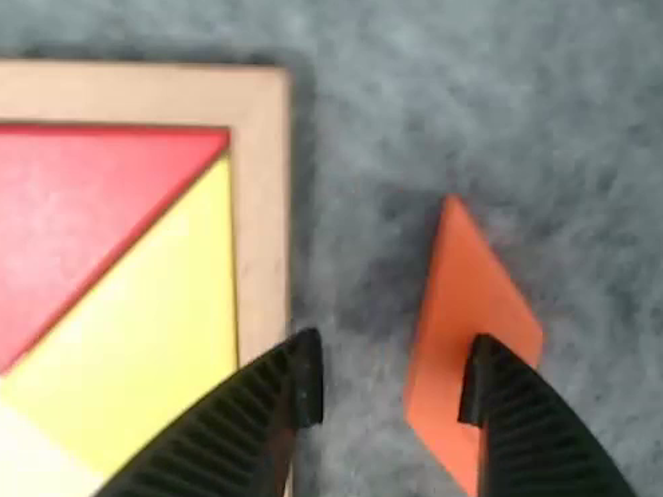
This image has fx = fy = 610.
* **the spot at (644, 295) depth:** 121 millimeters
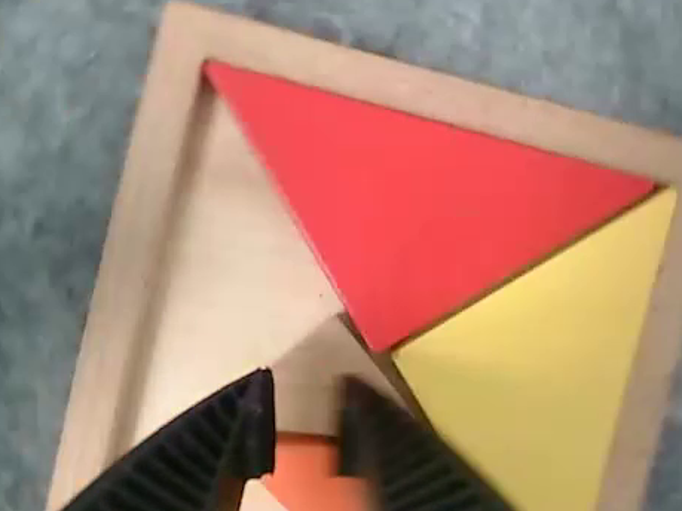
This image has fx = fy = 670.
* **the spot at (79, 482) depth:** 137 millimeters
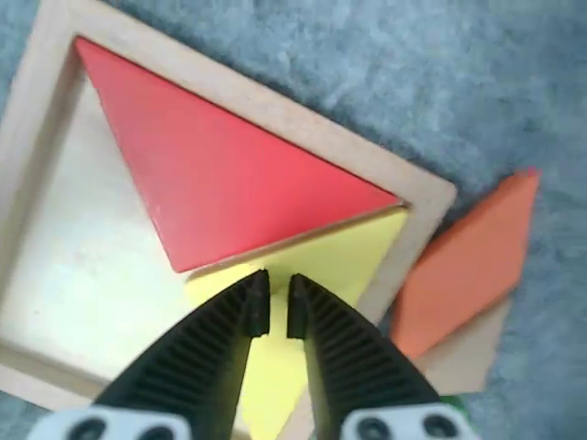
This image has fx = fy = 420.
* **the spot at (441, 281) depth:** 124 millimeters
